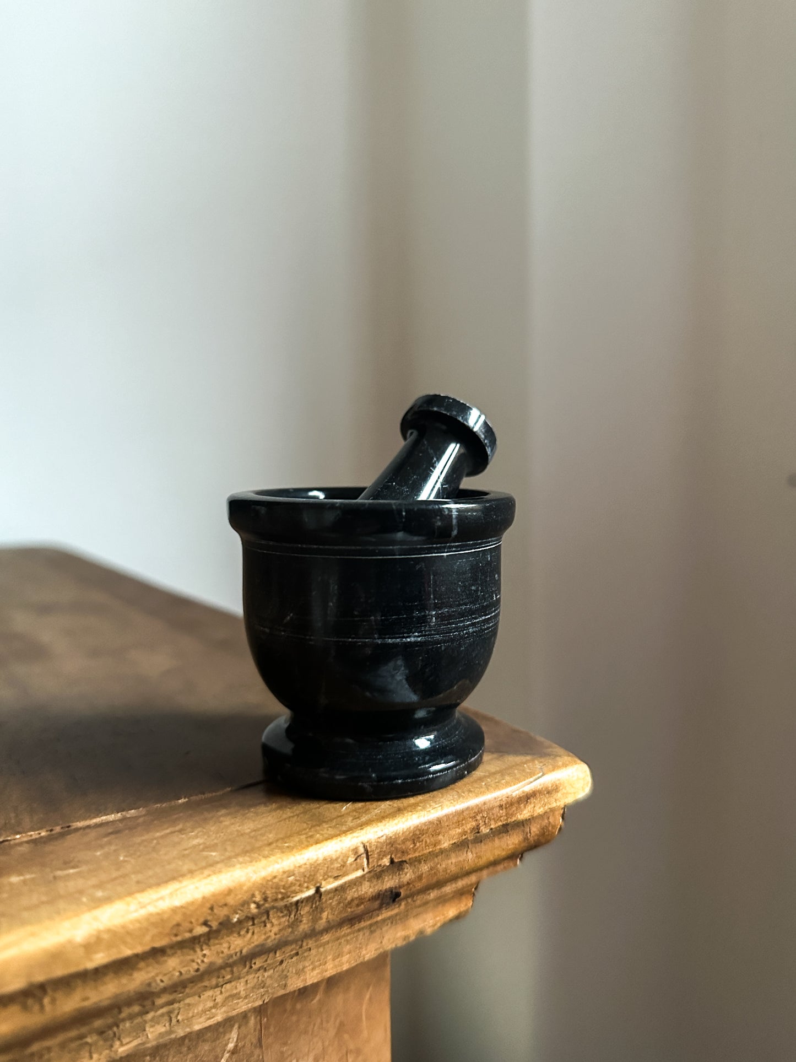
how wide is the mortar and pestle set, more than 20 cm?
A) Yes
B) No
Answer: B
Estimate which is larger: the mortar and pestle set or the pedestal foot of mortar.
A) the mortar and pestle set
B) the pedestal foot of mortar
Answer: A
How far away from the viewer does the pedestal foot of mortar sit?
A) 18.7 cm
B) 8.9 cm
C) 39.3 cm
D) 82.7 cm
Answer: C
